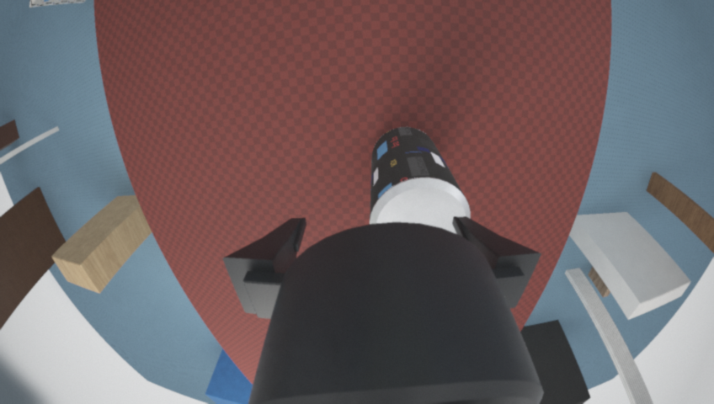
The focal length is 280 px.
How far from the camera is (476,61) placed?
22.1 centimetres

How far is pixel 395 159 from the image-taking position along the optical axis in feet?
0.634

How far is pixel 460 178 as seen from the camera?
28.3cm

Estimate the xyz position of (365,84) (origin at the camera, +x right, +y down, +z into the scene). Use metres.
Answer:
(0.008, -0.108, 0.242)

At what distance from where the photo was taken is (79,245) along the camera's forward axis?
853 millimetres

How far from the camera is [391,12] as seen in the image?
0.673ft

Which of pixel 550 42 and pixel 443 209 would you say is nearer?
pixel 443 209

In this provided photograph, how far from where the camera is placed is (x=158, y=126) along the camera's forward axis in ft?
0.880

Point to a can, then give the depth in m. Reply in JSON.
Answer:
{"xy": [412, 182], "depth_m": 0.158}

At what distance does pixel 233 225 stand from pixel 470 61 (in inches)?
12.94

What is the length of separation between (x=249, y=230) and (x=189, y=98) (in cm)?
17.7

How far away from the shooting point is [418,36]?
8.47 inches

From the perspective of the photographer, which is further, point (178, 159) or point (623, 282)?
point (623, 282)

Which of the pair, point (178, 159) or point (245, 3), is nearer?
point (245, 3)

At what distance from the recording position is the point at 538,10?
18.5 centimetres

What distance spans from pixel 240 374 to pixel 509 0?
2.324 metres

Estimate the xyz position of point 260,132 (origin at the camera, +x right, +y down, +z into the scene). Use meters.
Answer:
(-0.100, -0.072, 0.270)

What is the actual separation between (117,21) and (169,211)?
0.271 meters
